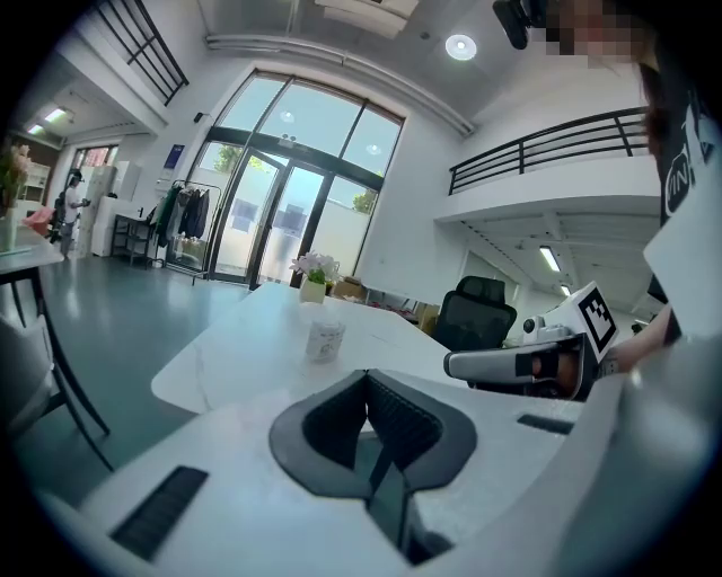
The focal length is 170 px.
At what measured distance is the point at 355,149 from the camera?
2845 millimetres

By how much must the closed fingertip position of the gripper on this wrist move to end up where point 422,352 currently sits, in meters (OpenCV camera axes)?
(0.179, 0.150, 0.389)

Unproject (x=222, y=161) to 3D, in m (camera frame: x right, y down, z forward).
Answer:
(-2.551, -2.303, 2.152)

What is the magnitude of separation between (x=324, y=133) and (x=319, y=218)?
1773 mm

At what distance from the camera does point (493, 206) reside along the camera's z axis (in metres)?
2.019

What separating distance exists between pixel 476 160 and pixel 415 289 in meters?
2.980

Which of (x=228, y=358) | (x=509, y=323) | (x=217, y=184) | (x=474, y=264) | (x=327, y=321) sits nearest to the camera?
(x=228, y=358)

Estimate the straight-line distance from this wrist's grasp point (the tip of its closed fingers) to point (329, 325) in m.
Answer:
0.193

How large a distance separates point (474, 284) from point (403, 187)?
2657mm

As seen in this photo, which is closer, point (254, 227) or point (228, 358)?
point (228, 358)

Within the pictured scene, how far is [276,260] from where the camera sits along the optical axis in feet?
9.350

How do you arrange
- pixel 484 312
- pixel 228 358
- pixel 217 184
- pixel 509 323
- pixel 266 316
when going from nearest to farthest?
pixel 228 358 < pixel 266 316 < pixel 509 323 < pixel 484 312 < pixel 217 184

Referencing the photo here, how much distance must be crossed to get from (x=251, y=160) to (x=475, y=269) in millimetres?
5497

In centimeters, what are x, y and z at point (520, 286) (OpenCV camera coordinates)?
(538.6, -2.1, 458.8)

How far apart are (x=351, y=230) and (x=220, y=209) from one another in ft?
7.887

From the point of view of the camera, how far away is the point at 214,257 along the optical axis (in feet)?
8.012

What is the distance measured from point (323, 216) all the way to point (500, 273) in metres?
5.056

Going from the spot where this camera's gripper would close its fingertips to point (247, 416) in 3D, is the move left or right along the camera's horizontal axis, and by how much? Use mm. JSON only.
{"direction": "left", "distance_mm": 132}

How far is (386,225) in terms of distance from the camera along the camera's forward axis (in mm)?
2984

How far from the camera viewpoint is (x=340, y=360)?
326mm

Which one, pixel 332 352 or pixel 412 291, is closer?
pixel 332 352

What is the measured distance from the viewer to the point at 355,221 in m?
3.120

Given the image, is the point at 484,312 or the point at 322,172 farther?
the point at 322,172

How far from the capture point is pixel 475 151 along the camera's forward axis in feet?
8.729

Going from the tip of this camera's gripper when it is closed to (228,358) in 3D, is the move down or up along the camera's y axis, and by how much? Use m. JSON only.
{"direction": "down", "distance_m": 0.055}

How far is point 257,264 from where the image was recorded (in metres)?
2.739

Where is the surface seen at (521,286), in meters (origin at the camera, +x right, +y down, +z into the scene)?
(5.418, -0.021, 4.565)
